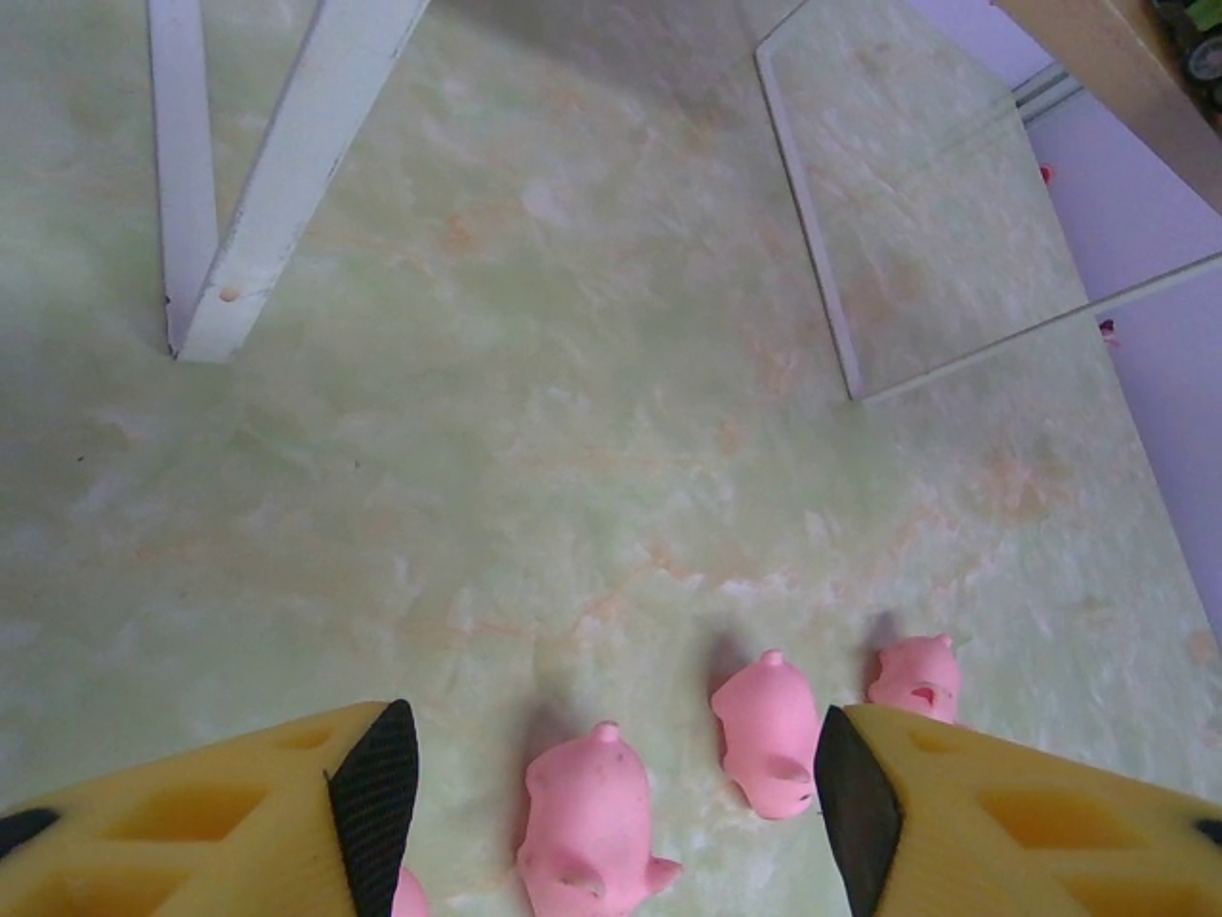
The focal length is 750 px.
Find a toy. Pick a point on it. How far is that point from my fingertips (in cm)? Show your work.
Where the fingertips would meet: at (619, 692), depth ≈ 9.5 cm
Toy: at (766, 711), depth ≈ 22.3 cm
Ahead = object depth − fingertip depth = 22.3 − 9.5 = 12.8 cm
Right of the fingertips ≈ 4.5 cm
Down from the fingertips ≈ 4.6 cm
Total distance = √(ahead² + right² + down²) = √(12.8² + 4.5² + 4.6²) = 14.3 cm
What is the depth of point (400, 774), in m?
0.089
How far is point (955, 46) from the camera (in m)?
0.663
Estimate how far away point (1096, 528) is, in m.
0.513
